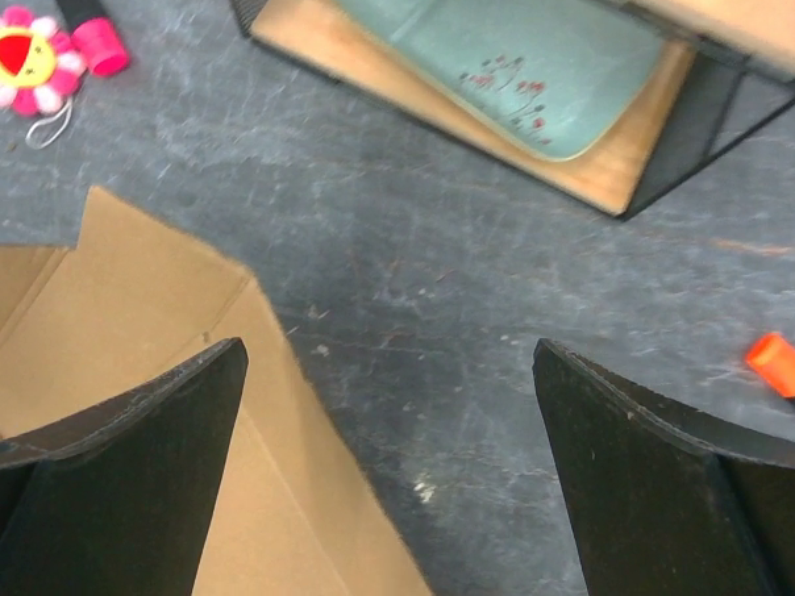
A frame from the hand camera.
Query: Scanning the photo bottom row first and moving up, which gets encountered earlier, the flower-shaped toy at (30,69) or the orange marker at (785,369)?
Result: The orange marker
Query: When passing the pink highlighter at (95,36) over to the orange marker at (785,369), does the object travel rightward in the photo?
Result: Yes
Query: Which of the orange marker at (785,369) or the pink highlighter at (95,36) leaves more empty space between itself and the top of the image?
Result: The orange marker
